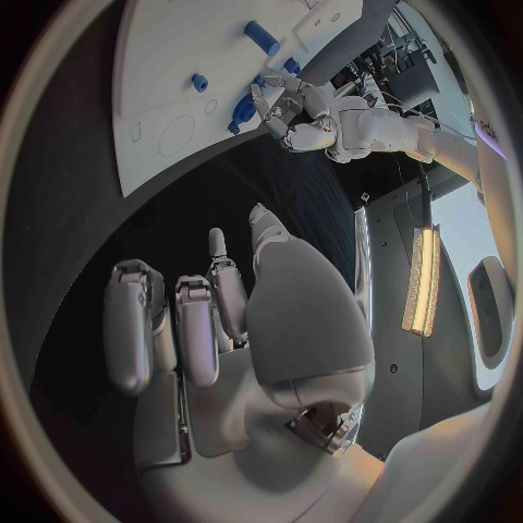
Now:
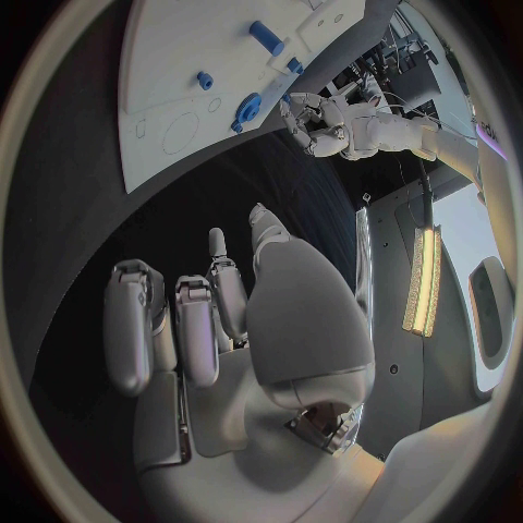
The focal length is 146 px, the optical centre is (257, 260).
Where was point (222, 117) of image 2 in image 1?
[219, 118]
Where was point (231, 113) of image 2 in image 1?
[228, 115]
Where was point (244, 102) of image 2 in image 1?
[241, 104]
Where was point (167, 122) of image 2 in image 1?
[162, 125]
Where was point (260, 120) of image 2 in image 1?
[258, 121]
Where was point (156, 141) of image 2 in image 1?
[152, 144]
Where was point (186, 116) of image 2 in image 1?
[182, 118]
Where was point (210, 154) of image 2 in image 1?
[208, 155]
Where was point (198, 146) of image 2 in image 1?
[195, 148]
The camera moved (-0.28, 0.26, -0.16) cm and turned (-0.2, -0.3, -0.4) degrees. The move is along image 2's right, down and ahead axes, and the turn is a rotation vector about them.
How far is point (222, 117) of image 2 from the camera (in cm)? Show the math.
Match in image 1: (219, 118)
Lens distortion: too large to triangulate
Depth by eye ≈ 21.1 cm
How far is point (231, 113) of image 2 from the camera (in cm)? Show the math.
Match in image 1: (228, 115)
Lens distortion: too large to triangulate
Depth by eye ≈ 22.0 cm
